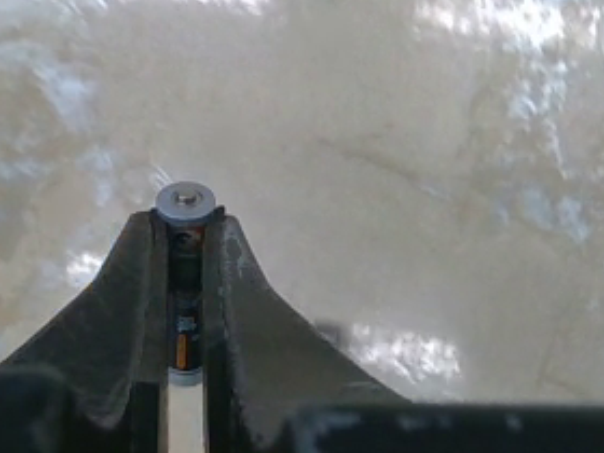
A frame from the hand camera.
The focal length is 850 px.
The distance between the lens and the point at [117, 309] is 9.8 centimeters.
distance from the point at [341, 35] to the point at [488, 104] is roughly 4.9 centimeters
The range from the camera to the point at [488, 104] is 26.0 centimeters.
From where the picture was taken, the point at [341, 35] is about 26.7 centimeters away.
